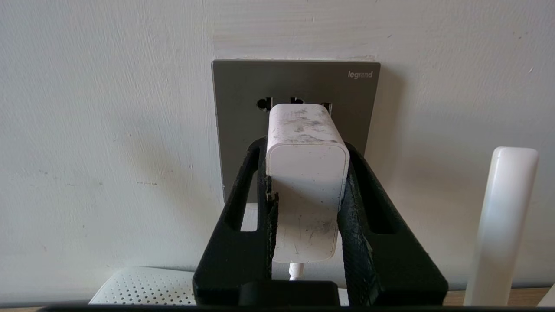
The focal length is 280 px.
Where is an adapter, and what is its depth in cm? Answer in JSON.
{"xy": [306, 173], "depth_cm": 10.3}
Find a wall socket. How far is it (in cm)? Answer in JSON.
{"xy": [242, 108], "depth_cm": 16.1}
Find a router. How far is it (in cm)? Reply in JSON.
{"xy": [143, 285], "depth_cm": 20.3}
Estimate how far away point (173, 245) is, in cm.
21.2
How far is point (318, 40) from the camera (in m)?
0.153
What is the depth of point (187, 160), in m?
0.182
